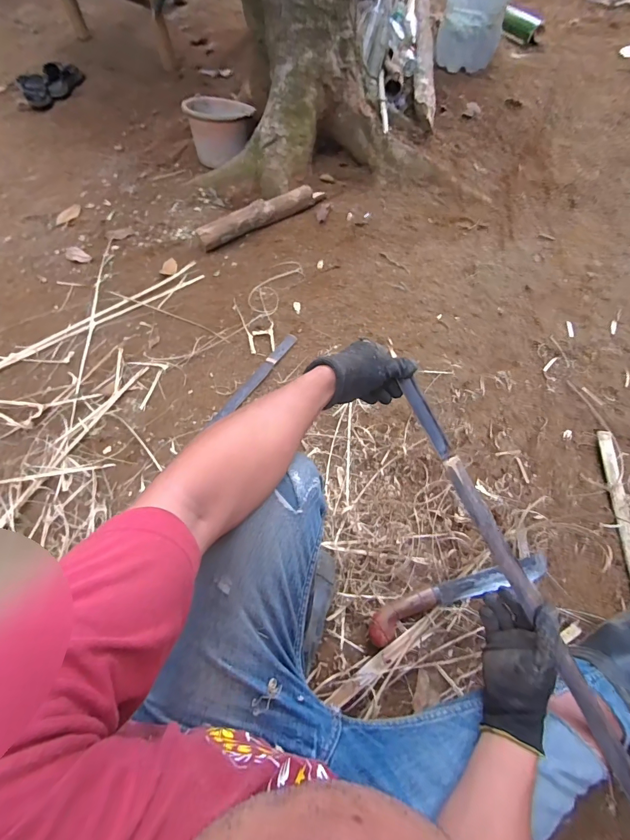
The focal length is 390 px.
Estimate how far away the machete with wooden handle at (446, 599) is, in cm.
68.1
